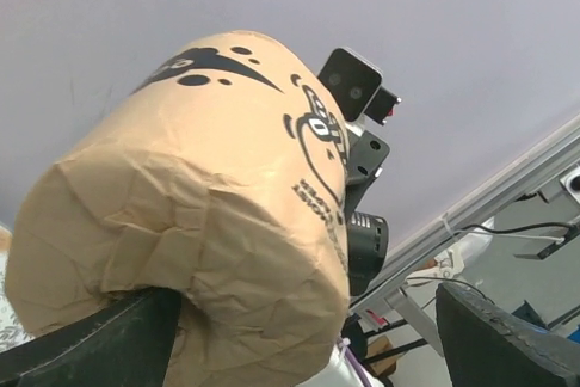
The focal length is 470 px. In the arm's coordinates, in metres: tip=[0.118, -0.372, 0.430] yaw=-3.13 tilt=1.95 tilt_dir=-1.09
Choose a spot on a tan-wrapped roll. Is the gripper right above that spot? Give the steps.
Tan-wrapped roll: pixel (204, 190)
Going straight down, the gripper lands at: (306, 292)
Error right in the picture ~ -0.044 m
Error up in the picture ~ -0.026 m (measured parallel to the ground, though from here the point appears above the landing spot)
Picture right, in the arm's axes = (cos(yaw), sin(yaw)) = (cos(-3.13), sin(-3.13)) = (-1.000, -0.012)
Picture up, in the arm's axes = (-sin(yaw), cos(yaw)) = (0.012, -1.000)
Move = error right * picture right + error up * picture up = -0.044 * (-1.000, -0.012) + (-0.026) * (0.012, -1.000) = (0.044, 0.027) m
New position = tip + move = (0.118, -0.372) + (0.044, 0.027) = (0.162, -0.345) m
Length of the move = sqrt(0.044**2 + 0.027**2) = 0.052 m
Lined up (within 0.02 m)? 0.052 >= 0.02, so no
